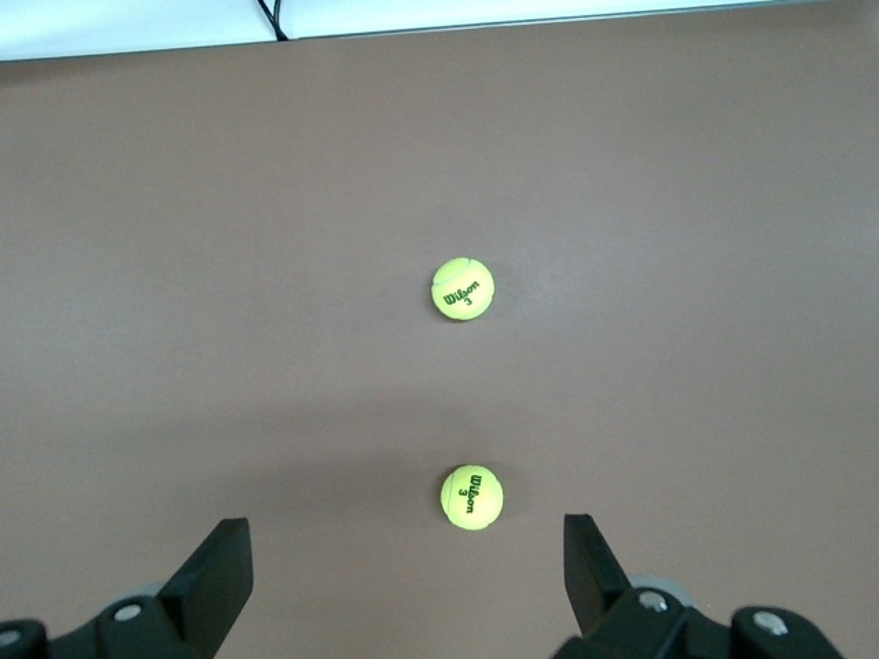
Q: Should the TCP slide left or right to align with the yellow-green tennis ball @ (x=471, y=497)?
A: right
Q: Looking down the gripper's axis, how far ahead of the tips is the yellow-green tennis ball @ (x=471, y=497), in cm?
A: 38.2 cm
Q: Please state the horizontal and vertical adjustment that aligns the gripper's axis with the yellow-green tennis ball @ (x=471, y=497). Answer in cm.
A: right 4.5 cm and down 16.1 cm
